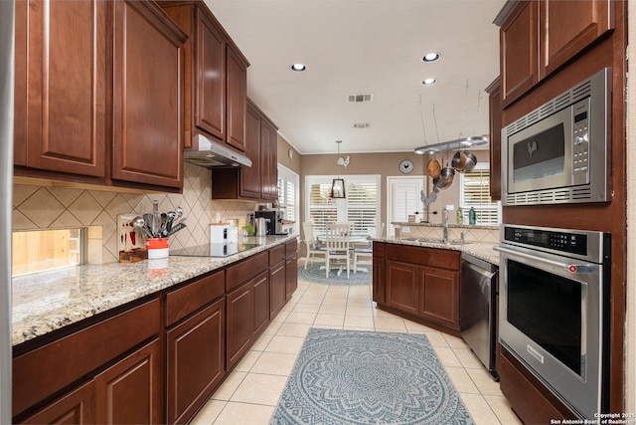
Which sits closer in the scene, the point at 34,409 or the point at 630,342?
the point at 34,409

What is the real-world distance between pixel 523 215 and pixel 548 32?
0.90m

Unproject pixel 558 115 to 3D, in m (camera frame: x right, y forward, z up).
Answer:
(1.06, 1.23, 0.42)

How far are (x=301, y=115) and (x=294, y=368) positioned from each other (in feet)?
11.0

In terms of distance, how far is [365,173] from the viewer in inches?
265

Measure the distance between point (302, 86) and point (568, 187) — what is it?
2692 mm

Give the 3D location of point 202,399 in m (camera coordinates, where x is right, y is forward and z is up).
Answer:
(-0.67, 1.63, -1.08)

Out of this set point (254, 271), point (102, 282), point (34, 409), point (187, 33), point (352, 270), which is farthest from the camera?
point (352, 270)

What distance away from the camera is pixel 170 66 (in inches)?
68.7

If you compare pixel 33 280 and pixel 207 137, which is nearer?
pixel 33 280

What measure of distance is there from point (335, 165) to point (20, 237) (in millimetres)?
5909

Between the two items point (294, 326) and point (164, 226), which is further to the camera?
point (294, 326)

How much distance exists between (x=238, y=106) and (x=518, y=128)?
2.09 meters

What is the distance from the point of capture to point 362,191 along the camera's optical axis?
6.77 meters

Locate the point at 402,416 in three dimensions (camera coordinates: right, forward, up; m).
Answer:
(0.50, 1.67, -1.21)

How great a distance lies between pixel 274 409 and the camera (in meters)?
1.72

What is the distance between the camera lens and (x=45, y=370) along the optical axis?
81 cm

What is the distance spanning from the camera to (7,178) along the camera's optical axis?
1.69ft

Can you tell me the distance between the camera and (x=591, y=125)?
1051 millimetres

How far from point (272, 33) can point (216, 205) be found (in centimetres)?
176

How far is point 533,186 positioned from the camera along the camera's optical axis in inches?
55.3

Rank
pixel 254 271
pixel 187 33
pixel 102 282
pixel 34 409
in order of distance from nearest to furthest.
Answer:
1. pixel 34 409
2. pixel 102 282
3. pixel 187 33
4. pixel 254 271

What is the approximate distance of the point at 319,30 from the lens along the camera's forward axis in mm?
2164
